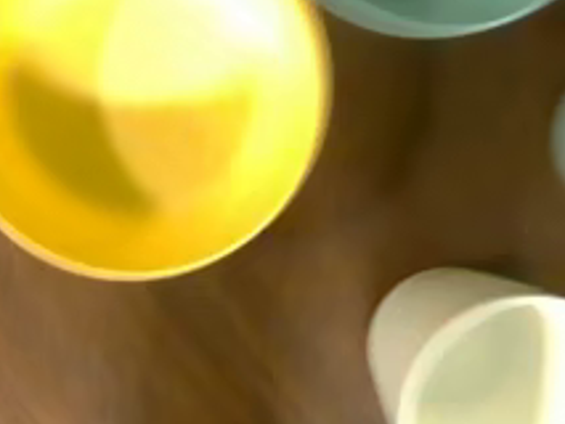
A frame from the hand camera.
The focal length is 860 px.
> Along the viewing direction, how far away is the point at 110,22? (Unit: cm)
Roughly 29.9 centimeters.
> Along the viewing direction, how far away is the point at 362,43? (Unit: cm)
Roughly 31.7 centimeters.
> Along the viewing direction, how far away is the point at 152,263? (Unit: cm)
Roughly 28.2 centimeters.
> Along the viewing direction, how far away is the point at 340,253? (Unit: cm)
Roughly 32.8 centimeters.
> Along the viewing direction, how far away is the point at 401,99? (Unit: cm)
Roughly 32.2 centimeters.
> Along the viewing direction, how far away is the point at 285,56? (Unit: cm)
Roughly 27.9 centimeters.
> How far into the scene is the point at 407,295, counting from the camera? (Unit: cm)
The point at 407,295 sits about 31.1 centimeters away.
